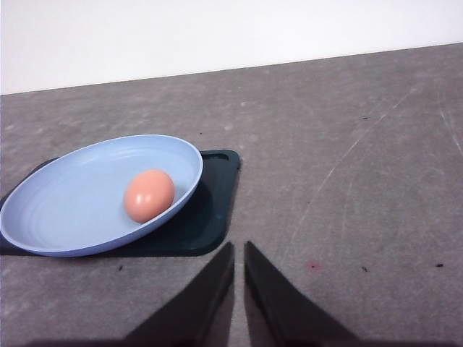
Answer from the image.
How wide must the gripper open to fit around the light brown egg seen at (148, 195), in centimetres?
I'd estimate 4.8 cm.
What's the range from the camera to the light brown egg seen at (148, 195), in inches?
Roughly 11.4 in.
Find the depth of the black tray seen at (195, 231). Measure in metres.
I'd estimate 0.294 m.
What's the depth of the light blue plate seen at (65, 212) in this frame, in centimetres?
Looks like 33.8 cm.
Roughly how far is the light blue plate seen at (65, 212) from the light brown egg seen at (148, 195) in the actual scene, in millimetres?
roughly 112 mm
